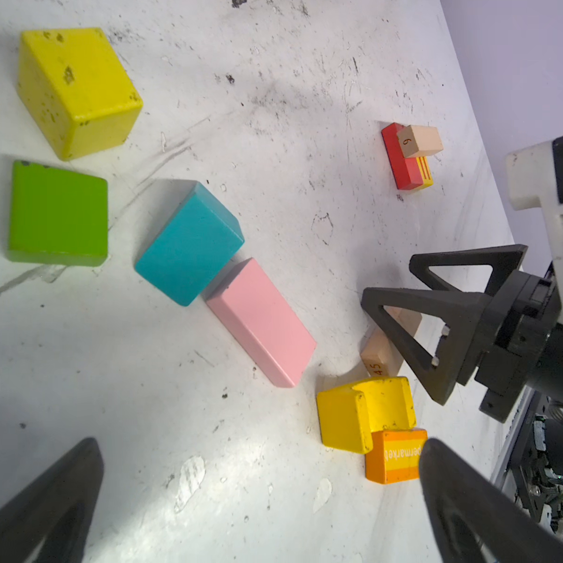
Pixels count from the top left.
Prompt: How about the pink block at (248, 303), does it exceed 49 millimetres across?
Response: Nope

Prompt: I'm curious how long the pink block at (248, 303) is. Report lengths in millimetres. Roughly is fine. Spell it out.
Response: Sixty-two millimetres

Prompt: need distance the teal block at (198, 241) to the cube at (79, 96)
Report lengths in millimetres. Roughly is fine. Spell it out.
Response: Sixty-three millimetres

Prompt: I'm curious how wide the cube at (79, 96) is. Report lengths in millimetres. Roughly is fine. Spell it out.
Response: Thirty-nine millimetres

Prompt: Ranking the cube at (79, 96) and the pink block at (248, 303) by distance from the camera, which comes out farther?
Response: The pink block

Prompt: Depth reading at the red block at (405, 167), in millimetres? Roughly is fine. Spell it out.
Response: Three hundred ten millimetres

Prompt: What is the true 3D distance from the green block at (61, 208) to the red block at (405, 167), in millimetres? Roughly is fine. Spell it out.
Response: Two hundred ninety-eight millimetres

